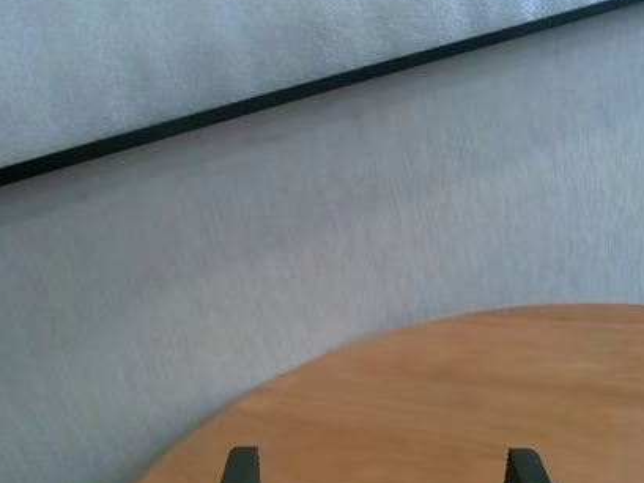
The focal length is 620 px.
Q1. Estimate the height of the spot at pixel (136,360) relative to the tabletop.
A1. 7.1 centimeters

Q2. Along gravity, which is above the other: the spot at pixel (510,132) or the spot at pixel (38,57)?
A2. the spot at pixel (38,57)

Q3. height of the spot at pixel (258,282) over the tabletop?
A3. 9.5 centimeters

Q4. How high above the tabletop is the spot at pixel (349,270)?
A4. 7.1 centimeters

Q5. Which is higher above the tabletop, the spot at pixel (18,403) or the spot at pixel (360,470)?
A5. the spot at pixel (18,403)

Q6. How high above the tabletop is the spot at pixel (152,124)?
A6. 25.0 centimeters

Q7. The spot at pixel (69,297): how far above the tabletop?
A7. 14.2 centimeters

